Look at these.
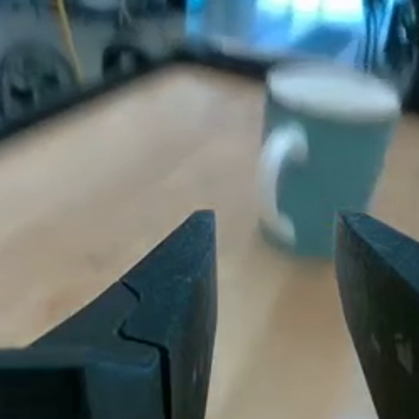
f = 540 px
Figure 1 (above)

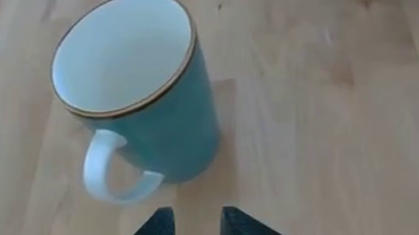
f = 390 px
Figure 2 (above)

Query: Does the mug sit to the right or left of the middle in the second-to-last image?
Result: Right.
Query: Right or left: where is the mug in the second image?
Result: Left.
